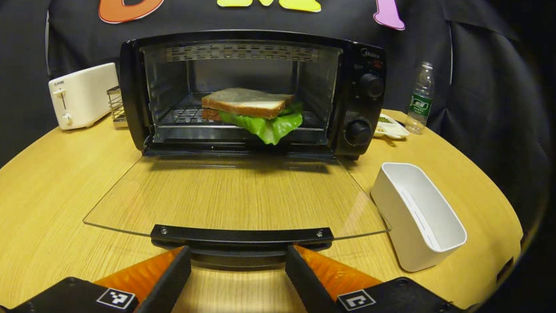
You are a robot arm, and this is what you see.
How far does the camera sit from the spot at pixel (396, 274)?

Close to 14.1 cm.

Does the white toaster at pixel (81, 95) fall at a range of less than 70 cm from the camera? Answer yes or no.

Yes.

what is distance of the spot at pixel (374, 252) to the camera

Estimated at 16.5 cm.

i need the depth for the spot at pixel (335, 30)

Approximately 55.5 cm.

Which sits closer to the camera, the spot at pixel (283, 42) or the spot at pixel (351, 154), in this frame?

The spot at pixel (283, 42) is in front.

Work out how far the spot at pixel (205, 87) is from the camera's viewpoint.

Estimated at 39.1 cm.

